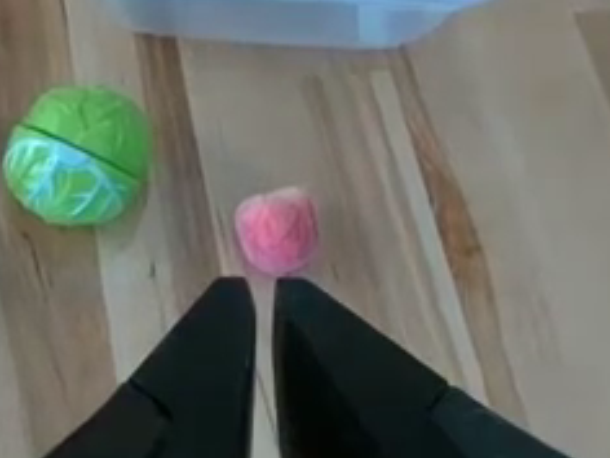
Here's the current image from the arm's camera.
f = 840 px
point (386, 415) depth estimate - 2.8 in
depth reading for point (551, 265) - 13.7 in
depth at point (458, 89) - 14.4 in
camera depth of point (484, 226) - 13.6 in
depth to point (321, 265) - 12.8 in
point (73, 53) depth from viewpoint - 13.0 in
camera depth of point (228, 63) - 13.6 in
